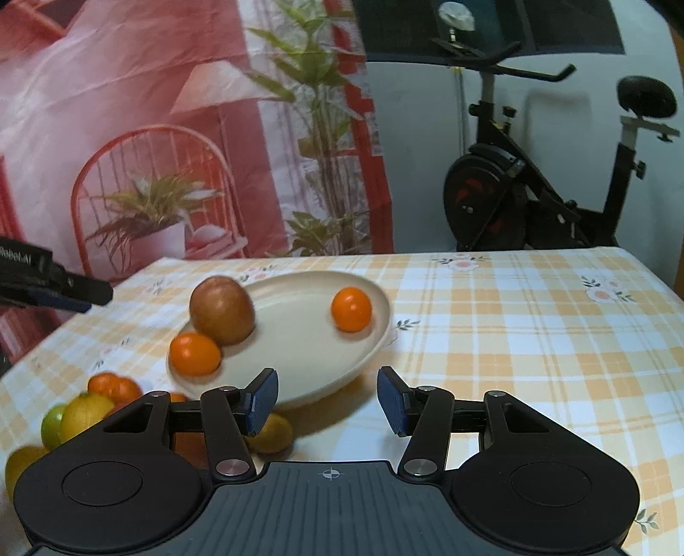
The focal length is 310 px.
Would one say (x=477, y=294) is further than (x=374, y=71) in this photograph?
No

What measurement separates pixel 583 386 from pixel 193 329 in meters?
0.333

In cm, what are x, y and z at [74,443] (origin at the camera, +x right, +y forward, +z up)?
(-6.0, 5.2, -3.4)

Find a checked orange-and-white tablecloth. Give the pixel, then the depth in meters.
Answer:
(513, 325), 0.235 meters

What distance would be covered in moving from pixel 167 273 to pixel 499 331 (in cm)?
54.7

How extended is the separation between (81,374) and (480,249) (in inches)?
54.76

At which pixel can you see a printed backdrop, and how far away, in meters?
(171,128), 0.600 meters

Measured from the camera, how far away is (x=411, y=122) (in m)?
1.272

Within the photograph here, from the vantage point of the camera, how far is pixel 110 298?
19.7 cm

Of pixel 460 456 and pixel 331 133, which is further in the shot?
pixel 331 133

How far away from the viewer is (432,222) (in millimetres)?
1478

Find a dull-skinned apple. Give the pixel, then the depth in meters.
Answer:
(222, 317), 0.262 meters

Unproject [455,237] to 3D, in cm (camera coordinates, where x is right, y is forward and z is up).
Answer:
(59.9, 138.5, 28.7)

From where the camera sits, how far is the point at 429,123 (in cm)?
129.2

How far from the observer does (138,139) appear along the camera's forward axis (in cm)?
56.5

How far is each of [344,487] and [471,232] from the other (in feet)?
4.569

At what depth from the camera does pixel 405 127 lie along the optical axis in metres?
1.276

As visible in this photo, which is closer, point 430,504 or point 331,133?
point 430,504

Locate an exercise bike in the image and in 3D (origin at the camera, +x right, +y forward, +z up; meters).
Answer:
(534, 201), at (0.743, 0.930, 0.351)

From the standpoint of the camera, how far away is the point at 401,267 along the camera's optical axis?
38.1 cm

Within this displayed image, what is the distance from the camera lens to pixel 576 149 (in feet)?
2.781
